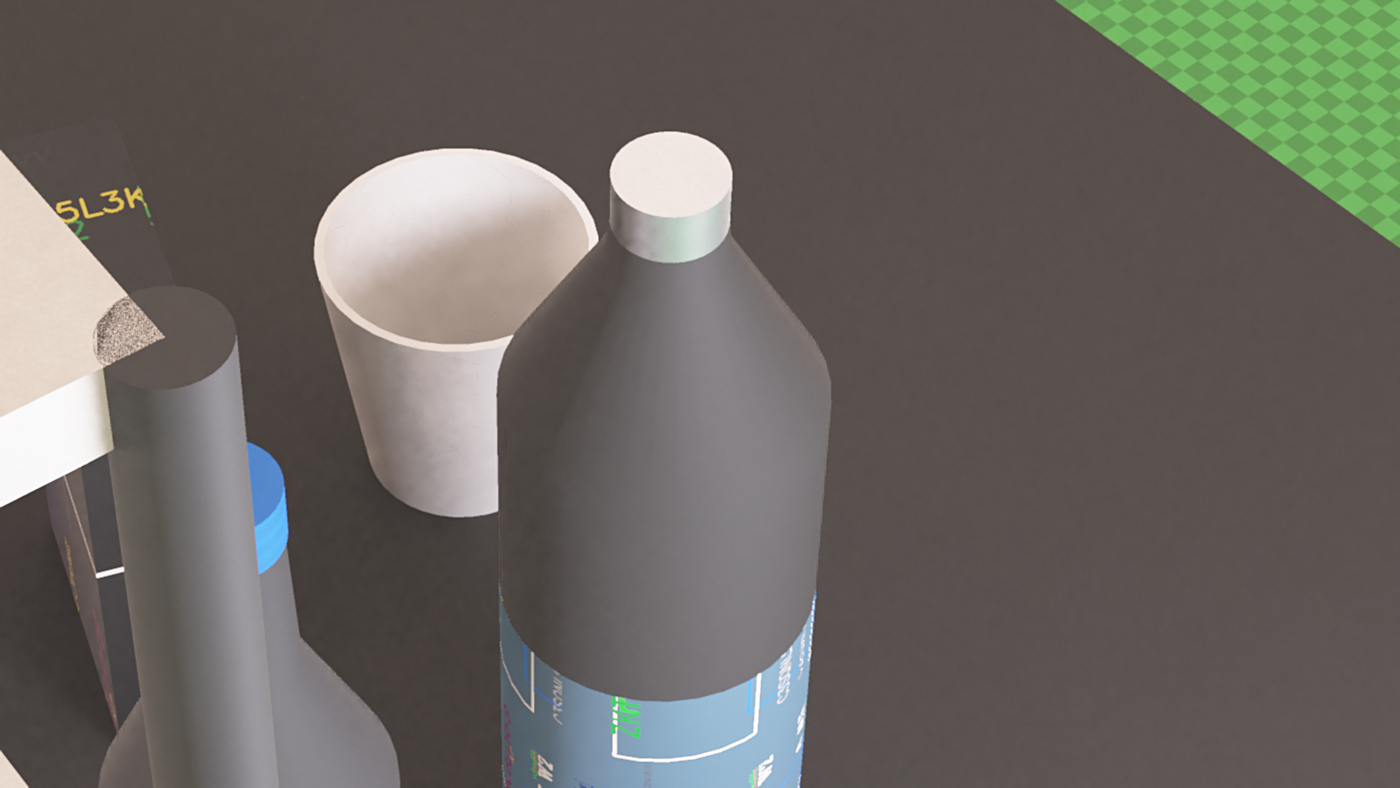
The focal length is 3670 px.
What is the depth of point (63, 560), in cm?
121.3
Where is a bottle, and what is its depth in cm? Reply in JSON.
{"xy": [659, 501], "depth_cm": 93.3}
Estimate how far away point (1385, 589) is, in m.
1.226
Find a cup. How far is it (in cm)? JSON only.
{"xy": [444, 285], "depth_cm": 124.8}
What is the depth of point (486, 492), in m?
1.225
